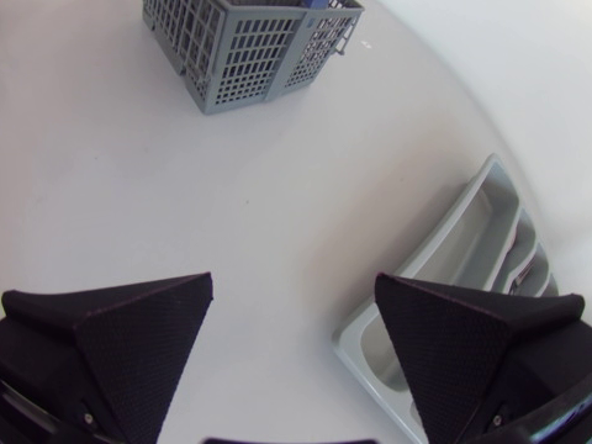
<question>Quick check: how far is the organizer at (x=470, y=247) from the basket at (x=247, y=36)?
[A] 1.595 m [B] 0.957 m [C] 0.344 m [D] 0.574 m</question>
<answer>C</answer>
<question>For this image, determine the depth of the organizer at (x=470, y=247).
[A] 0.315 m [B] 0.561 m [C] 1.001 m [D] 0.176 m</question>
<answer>A</answer>
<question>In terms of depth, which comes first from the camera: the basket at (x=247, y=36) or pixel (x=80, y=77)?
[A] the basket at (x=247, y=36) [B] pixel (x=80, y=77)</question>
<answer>A</answer>
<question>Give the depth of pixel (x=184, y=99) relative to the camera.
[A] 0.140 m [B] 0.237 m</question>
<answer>B</answer>
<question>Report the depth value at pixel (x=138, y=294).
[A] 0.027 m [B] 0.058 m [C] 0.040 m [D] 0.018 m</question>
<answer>B</answer>
